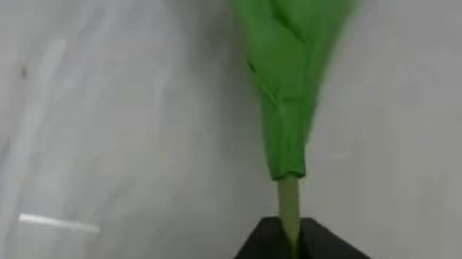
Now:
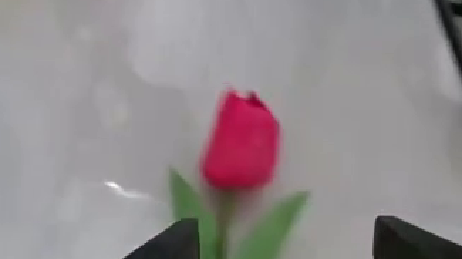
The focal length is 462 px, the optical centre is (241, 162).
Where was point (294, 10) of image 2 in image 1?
out of view
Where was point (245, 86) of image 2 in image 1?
out of view
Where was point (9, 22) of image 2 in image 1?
out of view
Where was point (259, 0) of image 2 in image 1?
out of view
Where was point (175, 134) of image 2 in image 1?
out of view
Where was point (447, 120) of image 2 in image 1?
out of view
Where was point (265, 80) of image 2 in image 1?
out of view
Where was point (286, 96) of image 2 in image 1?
out of view
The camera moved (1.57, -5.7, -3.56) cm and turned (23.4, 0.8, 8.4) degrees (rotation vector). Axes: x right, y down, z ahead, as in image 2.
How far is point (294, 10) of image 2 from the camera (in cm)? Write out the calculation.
In image 1: out of view, so can't triangulate
Estimated depth ≈ 31.9 cm
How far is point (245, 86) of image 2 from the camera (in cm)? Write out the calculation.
In image 1: out of view, so can't triangulate
Estimated depth ≈ 26.8 cm
